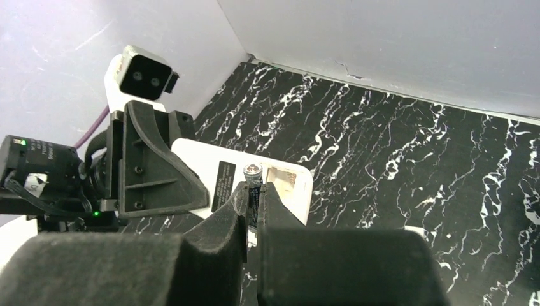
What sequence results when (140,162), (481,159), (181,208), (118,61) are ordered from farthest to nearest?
(481,159) → (118,61) → (140,162) → (181,208)

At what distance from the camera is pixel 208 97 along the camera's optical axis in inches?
33.72

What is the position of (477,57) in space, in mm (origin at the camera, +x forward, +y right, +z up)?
(478, 362, 173)

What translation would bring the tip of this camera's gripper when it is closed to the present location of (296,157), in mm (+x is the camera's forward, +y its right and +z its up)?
(483, 67, 13)

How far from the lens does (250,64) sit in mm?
870

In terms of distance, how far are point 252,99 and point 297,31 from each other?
21.5 centimetres

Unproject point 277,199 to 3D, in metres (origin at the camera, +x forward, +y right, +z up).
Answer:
(0.114, 0.003, -0.018)

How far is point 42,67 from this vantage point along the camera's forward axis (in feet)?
1.75

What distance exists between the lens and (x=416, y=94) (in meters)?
0.60

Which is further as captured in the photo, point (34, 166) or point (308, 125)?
point (308, 125)

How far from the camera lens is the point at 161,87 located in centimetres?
27.6

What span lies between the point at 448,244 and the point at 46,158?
0.55 meters

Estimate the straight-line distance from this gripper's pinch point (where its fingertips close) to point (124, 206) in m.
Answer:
0.13

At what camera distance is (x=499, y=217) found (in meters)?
0.43

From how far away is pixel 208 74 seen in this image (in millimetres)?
835

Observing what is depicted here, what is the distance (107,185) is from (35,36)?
0.48 metres

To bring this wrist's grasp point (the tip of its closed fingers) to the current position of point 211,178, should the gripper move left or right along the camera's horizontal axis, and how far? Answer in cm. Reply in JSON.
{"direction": "left", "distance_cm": 3.4}

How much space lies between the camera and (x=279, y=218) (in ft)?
0.30

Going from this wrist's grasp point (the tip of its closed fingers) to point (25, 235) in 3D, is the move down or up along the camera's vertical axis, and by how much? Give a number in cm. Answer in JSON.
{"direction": "down", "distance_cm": 6.6}

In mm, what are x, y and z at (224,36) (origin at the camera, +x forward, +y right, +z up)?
(830, -139, 361)

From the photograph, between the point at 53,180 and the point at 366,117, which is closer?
the point at 53,180

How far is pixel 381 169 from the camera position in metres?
0.55

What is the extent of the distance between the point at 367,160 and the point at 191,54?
55.0 centimetres

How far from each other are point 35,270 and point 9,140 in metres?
0.28

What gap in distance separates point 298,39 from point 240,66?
24.7 cm

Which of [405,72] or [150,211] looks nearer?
[150,211]

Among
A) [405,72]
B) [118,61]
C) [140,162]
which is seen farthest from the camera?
[405,72]
